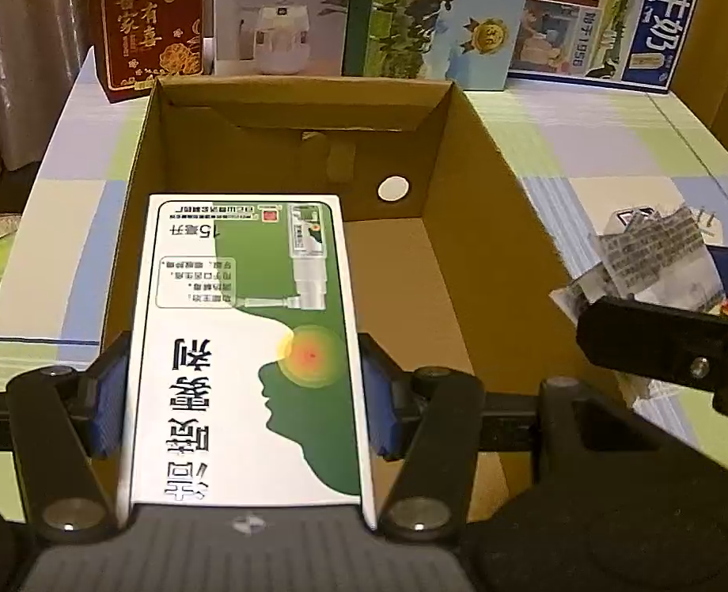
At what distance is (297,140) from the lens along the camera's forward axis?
40.7 centimetres

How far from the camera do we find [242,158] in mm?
412

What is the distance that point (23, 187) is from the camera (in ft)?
4.949

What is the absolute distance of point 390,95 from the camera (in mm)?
392

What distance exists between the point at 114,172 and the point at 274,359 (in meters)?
0.427

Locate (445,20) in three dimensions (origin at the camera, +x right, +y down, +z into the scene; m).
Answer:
(0.096, -0.286, 0.577)

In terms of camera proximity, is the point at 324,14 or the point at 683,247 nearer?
the point at 683,247

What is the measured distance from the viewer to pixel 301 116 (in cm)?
39.3

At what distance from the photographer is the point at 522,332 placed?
1.080ft

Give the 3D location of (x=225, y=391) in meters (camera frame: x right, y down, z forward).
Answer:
(-0.026, 0.019, 0.112)

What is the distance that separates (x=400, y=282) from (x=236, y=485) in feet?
1.142

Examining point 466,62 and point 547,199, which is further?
point 466,62

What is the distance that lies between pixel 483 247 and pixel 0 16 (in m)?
1.466

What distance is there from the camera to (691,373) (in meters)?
0.130

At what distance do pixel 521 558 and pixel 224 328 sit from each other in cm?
8.1

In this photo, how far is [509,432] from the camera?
0.100 meters

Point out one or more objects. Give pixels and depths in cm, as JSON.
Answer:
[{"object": "packet", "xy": [651, 258], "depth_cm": 16.9}, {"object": "checked tablecloth", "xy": [619, 143], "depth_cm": 63.0}, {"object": "open brown cardboard box", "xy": [493, 206], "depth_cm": 36.0}]
